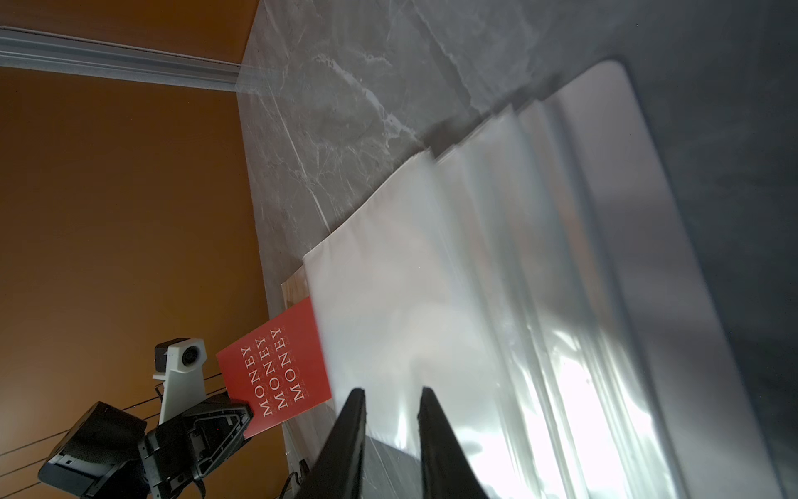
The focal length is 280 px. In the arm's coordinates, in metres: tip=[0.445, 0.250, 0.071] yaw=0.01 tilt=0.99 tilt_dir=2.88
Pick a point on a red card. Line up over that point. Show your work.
Red card: at (272, 364)
Where the gripper would land: (485, 353)
Offset right in the picture ~ -0.211 m
Offset up in the picture ~ -0.112 m
Picture right, in the arm's axes = (cos(yaw), sin(yaw)) = (cos(0.01), sin(0.01)) = (1.000, 0.010)
Picture up, in the arm's axes = (-sin(yaw), cos(yaw)) = (-0.010, 1.000)
Move = offset right * picture right + offset up * picture up = -0.211 * (1.000, 0.010) + (-0.112) * (-0.010, 1.000) = (-0.210, -0.114) m
Target = tip + move = (0.445, 0.250) + (-0.210, -0.114) = (0.235, 0.136) m
Distance to move = sqrt((-0.210)**2 + (-0.114)**2) = 0.239 m
Already lined up (within 0.02 m)? 0.239 >= 0.02, so no
